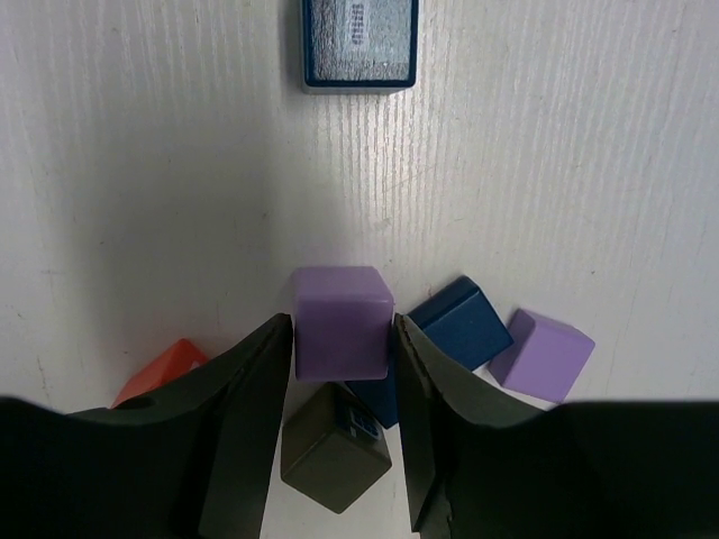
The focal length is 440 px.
Quick one: is the purple cube located at (343, 303) under 7 cm wide? True or false? Answer: true
Not the length, the width: how wide is the green block located at (335, 455)? (in cm) Round it. Answer: 4
Which would the camera see as farther away: the blue block located at (457, 317) or the purple cube located at (343, 303)? Answer: blue block
Quick one: depth of the green block located at (335, 455)? (in cm) Round it. Answer: 15
